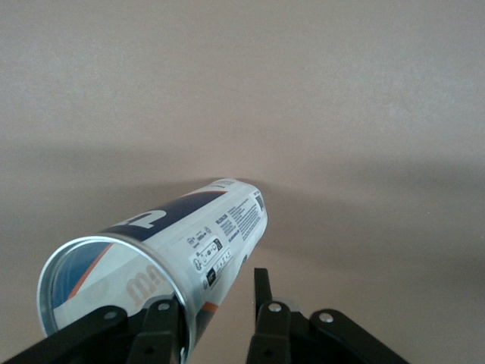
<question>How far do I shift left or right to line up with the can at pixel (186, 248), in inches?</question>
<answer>Left: 0.6 in</answer>
